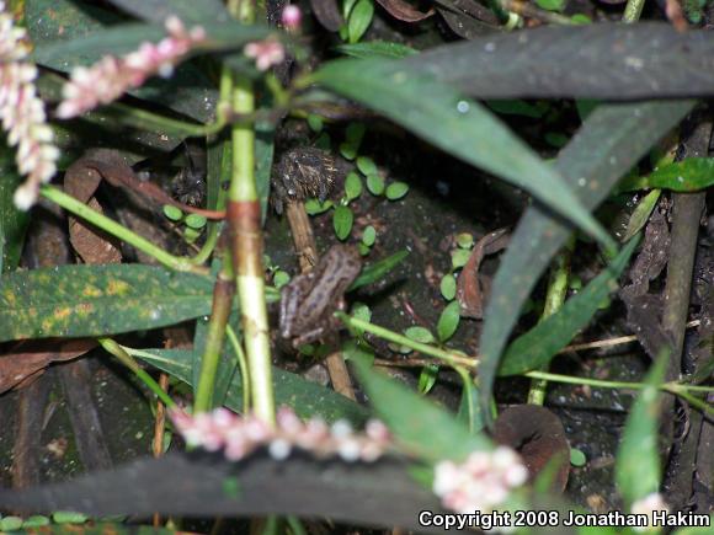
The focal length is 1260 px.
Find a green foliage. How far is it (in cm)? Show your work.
Pixel: (641, 440)
Edge pixels: (630, 504), (664, 351)
Size in pixels = sqrt((664 - 630)**2 + (504 - 351)**2) = 157 px
Physical size ~ 2.7 cm
Distance from the camera = focal length * physical size / size in pixels = 1260 * 2.7 / 157 = 21.7 cm
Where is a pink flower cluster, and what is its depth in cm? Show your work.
Pixel: (282, 437)
Edge pixels: (174, 424), (390, 444)
Size in pixels = sqrt((390 - 174)**2 + (444 - 424)**2) = 217 px
Physical size ~ 3.5 cm
Distance from the camera = focal length * physical size / size in pixels = 1260 * 3.5 / 217 = 20.3 cm
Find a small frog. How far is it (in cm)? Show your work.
Pixel: (318, 295)
Edge pixels: (288, 338), (352, 247)
Size in pixels = sqrt((352 - 288)**2 + (338 - 247)**2) = 111 px
Physical size ~ 2.3 cm
Distance from the camera = focal length * physical size / size in pixels = 1260 * 2.3 / 111 = 26.1 cm
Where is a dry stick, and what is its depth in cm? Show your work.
Pixel: (677, 315)
Edge pixels: (677, 507), (696, 119)
Size in pixels = sqrt((696 - 677)**2 + (507 - 119)**2) = 388 px
Physical size ~ 9.3 cm
Distance from the camera = focal length * physical size / size in pixels = 1260 * 9.3 / 388 = 30.2 cm
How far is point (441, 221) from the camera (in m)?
0.345
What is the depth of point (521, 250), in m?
0.221
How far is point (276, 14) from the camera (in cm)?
31.0
